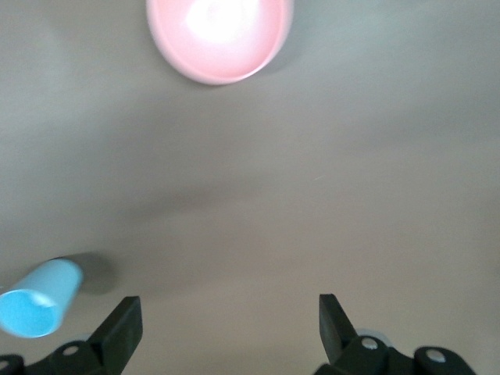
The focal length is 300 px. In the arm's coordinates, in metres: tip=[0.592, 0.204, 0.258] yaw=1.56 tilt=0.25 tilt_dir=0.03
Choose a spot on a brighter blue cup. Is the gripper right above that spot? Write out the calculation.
Brighter blue cup: at (33, 308)
Going straight down, the gripper lands at: (239, 164)
Offset right in the image ≈ -0.277 m
Offset up in the image ≈ -0.174 m
Image right, in the arm's axes = (cos(yaw), sin(yaw)) = (cos(1.56), sin(1.56)) = (0.011, 1.000)
Image up, in the arm's axes = (-sin(yaw), cos(yaw)) = (-1.000, 0.011)
Move = offset right × image right + offset up × image up = -0.277 × (0.011, 1.000) + (-0.174) × (-1.000, 0.011) = (0.171, -0.279) m
New position = tip + move = (0.592, 0.204) + (0.171, -0.279) = (0.763, -0.075) m
Length of the move = √(0.171² + (-0.279)²) = 0.327 m
Lined up (within 0.02 m)? 0.327 ≥ 0.02, so no
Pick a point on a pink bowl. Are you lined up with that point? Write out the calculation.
Pink bowl: at (217, 42)
Going straight down, the gripper lands at: (239, 164)
Offset right in the image ≈ -0.021 m
Offset up in the image ≈ 0.147 m
Image right, in the arm's axes = (cos(yaw), sin(yaw)) = (cos(1.56), sin(1.56)) = (0.011, 1.000)
Image up, in the arm's axes = (-sin(yaw), cos(yaw)) = (-1.000, 0.011)
Move = offset right × image right + offset up × image up = -0.021 × (0.011, 1.000) + 0.147 × (-1.000, 0.011) = (-0.147, -0.019) m
New position = tip + move = (0.592, 0.204) + (-0.147, -0.019) = (0.445, 0.185) m
Length of the move = √((-0.147)² + (-0.019)²) = 0.148 m
Lined up (within 0.02 m)? 0.148 ≥ 0.02, so no
